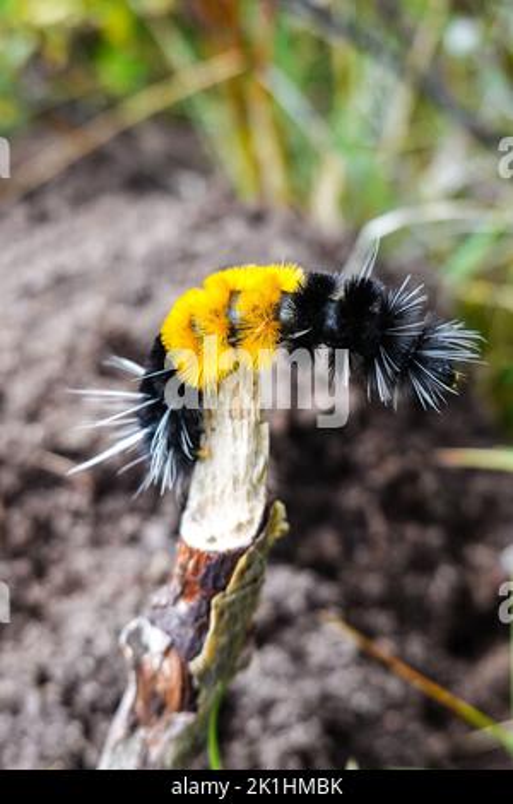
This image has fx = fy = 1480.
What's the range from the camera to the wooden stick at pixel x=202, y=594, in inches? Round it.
4 in
